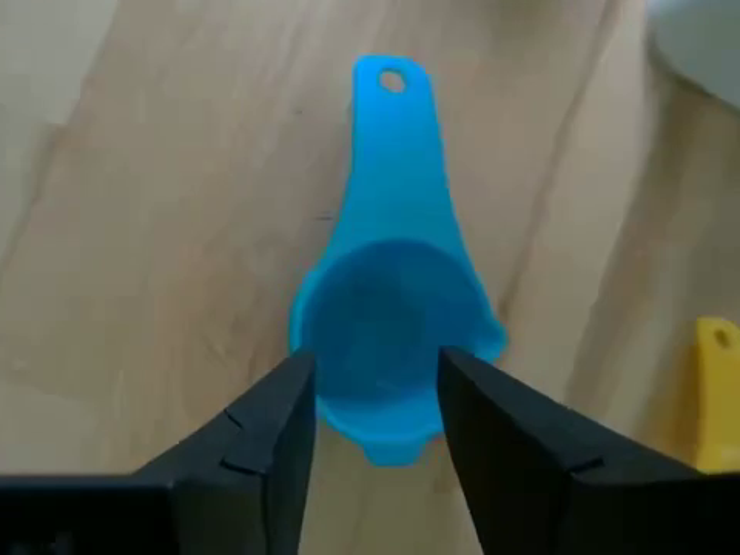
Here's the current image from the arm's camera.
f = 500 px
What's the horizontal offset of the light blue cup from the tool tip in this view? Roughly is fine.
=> 1 centimetre right
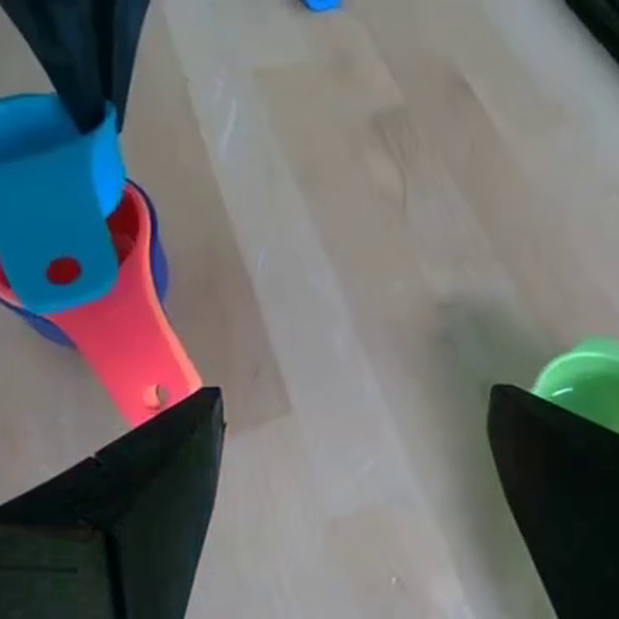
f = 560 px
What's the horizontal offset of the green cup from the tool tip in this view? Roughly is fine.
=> 13 centimetres right
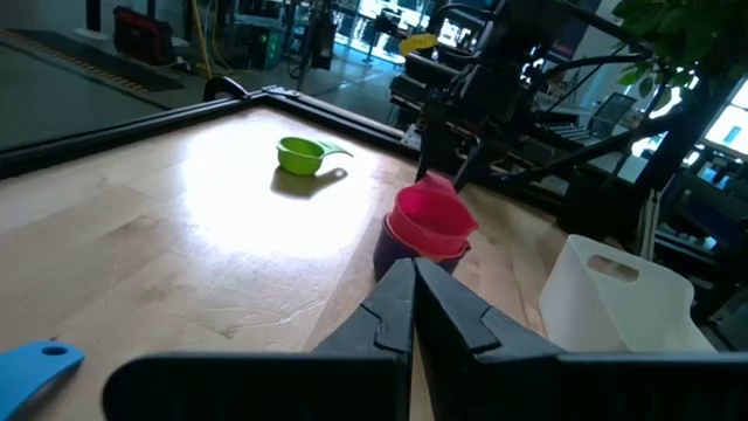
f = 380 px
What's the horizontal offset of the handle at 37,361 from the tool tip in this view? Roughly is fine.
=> 19 centimetres left
